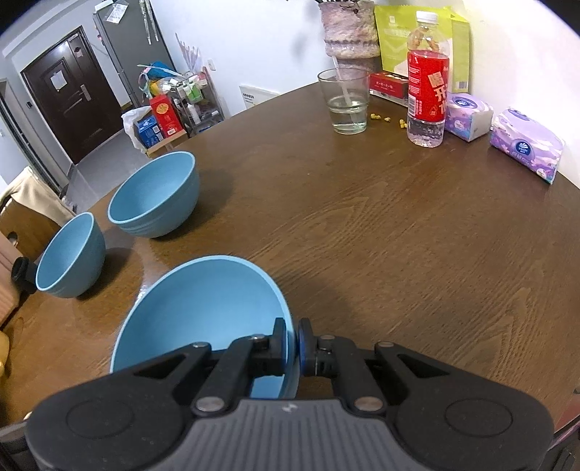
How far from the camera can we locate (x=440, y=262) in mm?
251

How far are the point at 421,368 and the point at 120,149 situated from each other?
3.97 meters

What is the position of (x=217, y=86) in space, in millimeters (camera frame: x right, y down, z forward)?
(-515, -1218, 1539)

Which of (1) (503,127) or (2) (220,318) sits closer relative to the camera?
(2) (220,318)

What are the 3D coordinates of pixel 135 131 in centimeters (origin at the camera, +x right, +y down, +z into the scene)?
(-121.3, -100.2, 165.0)

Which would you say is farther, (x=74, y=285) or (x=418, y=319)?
(x=74, y=285)

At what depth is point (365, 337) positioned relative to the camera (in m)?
0.23

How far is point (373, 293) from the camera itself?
24.9cm

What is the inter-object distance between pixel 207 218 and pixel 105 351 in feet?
0.76

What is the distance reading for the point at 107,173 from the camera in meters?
2.52

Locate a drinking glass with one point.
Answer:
(348, 105)

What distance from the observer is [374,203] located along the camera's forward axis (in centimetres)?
31.7

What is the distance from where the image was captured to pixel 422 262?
10.07 inches

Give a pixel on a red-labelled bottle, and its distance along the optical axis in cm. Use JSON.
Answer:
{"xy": [428, 83], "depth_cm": 27.6}

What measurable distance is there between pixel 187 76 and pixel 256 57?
41.63 inches

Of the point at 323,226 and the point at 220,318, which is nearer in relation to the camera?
the point at 220,318

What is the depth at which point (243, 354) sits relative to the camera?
0.08 metres

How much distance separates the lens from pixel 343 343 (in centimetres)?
9.4

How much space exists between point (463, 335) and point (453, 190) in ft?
0.66
